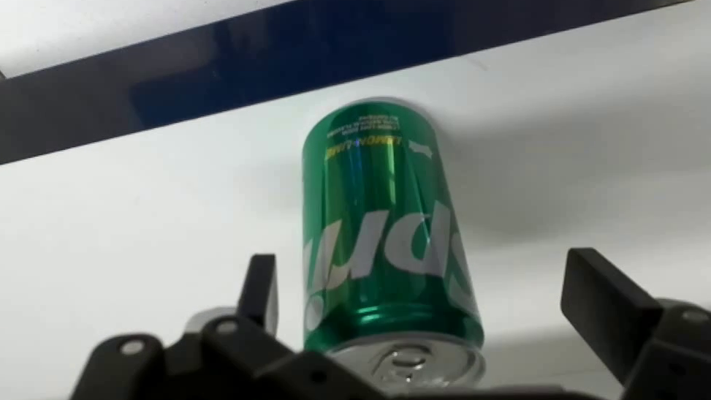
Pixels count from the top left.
Prompt: Say the depth of the point at (255,48).
Response: Maybe 238 mm.

Prompt: Is the point at (284,146) nearer to the point the photo was taken from than the point at (71,379)? Yes or no?
Response: yes

Prompt: Tell me whether the point at (481,77) is closer to the camera than the point at (51,334). Yes or no?
Response: yes

